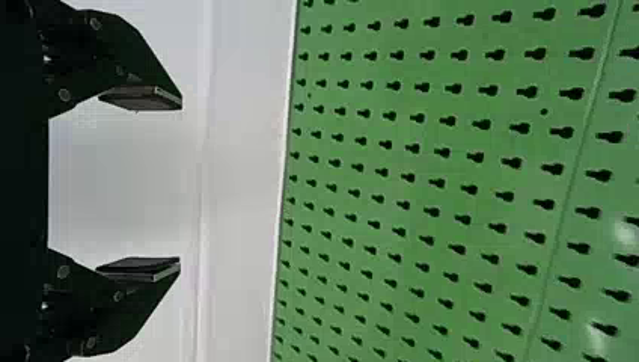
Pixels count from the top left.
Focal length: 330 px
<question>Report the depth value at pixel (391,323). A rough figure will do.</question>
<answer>Around 0.61 m</answer>
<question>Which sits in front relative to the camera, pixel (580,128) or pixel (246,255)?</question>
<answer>Pixel (580,128)</answer>
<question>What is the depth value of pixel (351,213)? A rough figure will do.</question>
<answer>Around 0.63 m</answer>
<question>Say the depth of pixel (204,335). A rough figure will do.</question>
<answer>Around 0.63 m</answer>
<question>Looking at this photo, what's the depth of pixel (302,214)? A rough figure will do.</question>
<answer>Around 0.70 m</answer>
